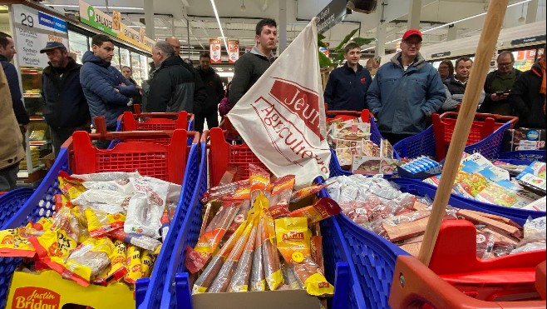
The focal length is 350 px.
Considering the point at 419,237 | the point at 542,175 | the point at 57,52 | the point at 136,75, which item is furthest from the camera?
the point at 136,75

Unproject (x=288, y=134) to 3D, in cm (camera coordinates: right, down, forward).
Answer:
(8, -11, 196)

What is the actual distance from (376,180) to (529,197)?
0.63 meters

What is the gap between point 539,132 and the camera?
8.29 ft

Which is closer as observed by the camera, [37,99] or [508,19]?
[37,99]

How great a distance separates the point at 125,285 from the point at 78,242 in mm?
356

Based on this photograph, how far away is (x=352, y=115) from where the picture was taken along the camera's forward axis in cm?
342

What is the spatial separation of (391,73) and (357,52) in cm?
95

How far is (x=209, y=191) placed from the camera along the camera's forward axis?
1780 mm

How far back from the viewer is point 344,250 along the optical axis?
3.94ft

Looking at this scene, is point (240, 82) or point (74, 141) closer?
point (74, 141)

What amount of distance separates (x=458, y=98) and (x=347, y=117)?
1588 millimetres

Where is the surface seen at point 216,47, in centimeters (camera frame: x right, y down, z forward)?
(-226, -425, 1402)

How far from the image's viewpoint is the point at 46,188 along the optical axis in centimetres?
160

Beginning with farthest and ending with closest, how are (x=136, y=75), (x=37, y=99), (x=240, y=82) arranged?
(x=136, y=75), (x=37, y=99), (x=240, y=82)

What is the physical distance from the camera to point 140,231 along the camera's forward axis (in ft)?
4.79

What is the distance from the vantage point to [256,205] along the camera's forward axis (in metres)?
1.55

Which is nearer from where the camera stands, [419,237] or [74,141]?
[419,237]

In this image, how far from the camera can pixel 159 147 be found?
6.37 feet

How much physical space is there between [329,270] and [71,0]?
1438 cm

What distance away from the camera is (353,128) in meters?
2.48

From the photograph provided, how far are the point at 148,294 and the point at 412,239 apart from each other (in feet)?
2.64

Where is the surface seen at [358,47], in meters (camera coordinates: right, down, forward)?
(1.02, -1.28, 4.21)
